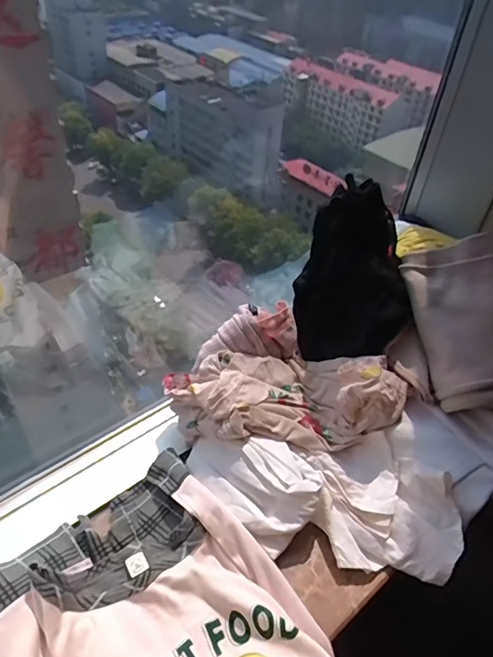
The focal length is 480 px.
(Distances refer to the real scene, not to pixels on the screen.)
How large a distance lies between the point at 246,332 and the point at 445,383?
272 mm

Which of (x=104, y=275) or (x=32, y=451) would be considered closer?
(x=32, y=451)

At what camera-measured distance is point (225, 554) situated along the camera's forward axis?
0.56 meters

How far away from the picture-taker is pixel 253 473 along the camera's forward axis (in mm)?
588

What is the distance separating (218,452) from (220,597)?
164mm

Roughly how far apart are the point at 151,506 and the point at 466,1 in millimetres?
832

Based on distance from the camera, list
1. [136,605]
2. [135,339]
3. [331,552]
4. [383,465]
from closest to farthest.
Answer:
[136,605] → [331,552] → [383,465] → [135,339]

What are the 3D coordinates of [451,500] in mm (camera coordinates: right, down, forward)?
(244, 205, 567)

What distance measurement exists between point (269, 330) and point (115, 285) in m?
0.33

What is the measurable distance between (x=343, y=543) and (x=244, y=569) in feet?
0.41

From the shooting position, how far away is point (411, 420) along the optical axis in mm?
636

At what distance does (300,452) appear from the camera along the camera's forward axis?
0.63m

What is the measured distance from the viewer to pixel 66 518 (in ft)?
1.99

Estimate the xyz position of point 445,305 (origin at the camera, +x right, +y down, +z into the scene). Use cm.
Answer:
(27.0, -3.2, 64.5)

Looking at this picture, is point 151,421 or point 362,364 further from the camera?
point 151,421

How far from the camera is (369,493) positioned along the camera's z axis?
2.017 feet

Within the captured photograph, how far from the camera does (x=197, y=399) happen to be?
23.97 inches

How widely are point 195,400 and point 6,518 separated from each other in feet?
0.93

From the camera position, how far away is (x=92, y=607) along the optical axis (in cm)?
50.8

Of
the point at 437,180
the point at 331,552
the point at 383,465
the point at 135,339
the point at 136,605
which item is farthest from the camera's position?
the point at 437,180

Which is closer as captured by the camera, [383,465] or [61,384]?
[383,465]

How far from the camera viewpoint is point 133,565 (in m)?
0.54

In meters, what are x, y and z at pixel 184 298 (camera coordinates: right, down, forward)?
(-0.093, -0.045, 0.715)
